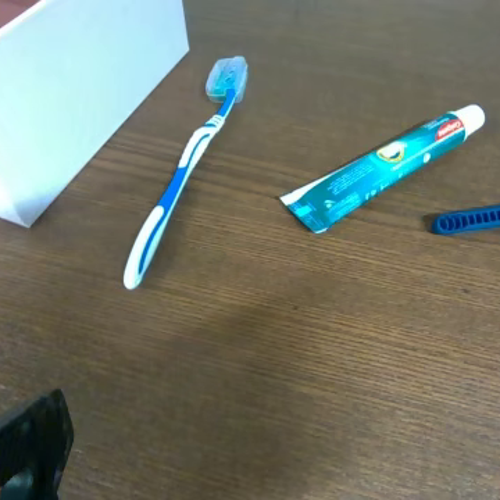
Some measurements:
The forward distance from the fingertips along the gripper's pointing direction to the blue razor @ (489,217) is 17 cm.
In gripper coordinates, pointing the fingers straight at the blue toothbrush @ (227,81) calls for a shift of 4 cm to the left and 5 cm up.
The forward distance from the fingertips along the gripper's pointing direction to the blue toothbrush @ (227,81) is 26 cm.
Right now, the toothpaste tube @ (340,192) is 18 cm from the gripper tips.
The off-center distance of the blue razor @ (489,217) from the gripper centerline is 11 cm to the right.
